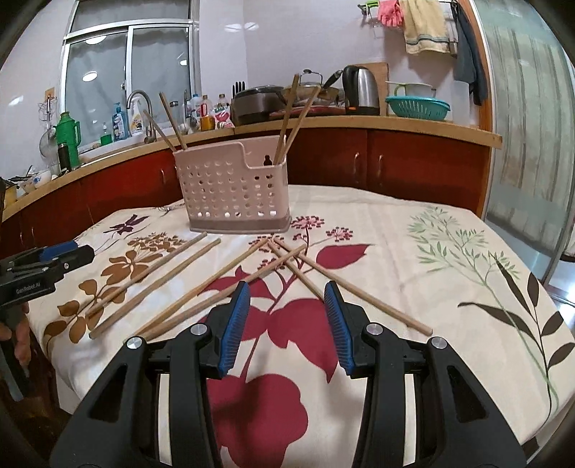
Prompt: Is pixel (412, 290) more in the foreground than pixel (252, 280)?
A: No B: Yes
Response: B

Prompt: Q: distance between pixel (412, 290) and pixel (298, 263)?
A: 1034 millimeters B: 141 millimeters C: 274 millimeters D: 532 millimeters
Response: B

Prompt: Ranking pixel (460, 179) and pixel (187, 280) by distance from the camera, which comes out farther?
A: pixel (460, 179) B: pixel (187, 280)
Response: A

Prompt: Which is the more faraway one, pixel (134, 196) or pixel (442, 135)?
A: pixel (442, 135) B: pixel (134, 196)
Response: B

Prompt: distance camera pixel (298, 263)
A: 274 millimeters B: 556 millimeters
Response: A

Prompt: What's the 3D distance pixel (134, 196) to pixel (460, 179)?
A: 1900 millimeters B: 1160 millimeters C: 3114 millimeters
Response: B

